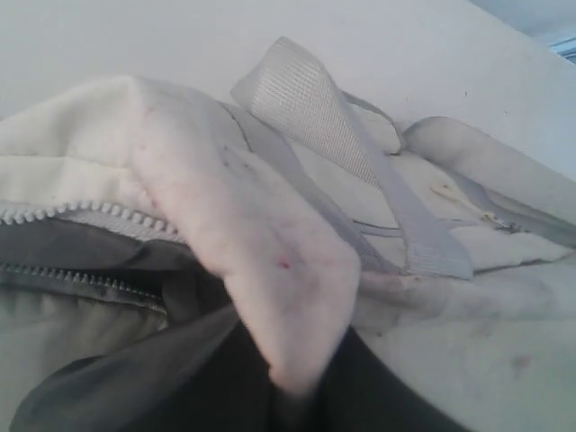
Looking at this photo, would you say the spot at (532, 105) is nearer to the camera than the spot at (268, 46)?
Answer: no
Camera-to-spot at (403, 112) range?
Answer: 442 mm
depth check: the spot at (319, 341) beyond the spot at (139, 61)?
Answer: no
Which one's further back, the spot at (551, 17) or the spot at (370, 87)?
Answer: the spot at (551, 17)
